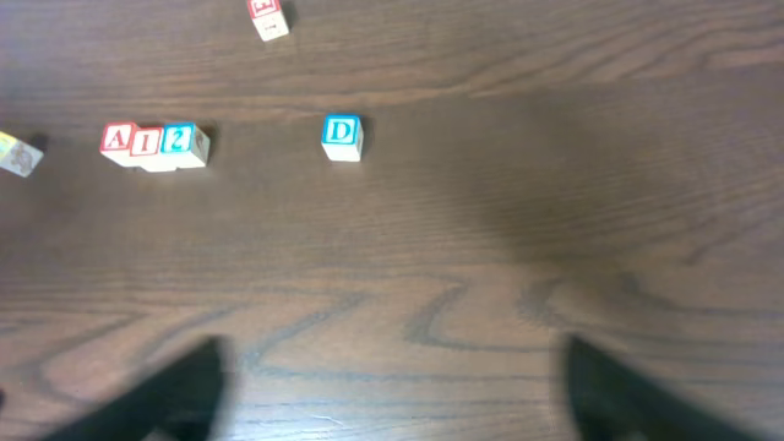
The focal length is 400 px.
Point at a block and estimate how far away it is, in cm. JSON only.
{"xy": [341, 139], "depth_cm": 34.6}
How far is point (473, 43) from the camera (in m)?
0.40
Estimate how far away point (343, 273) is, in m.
0.34
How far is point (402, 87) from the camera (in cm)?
39.2
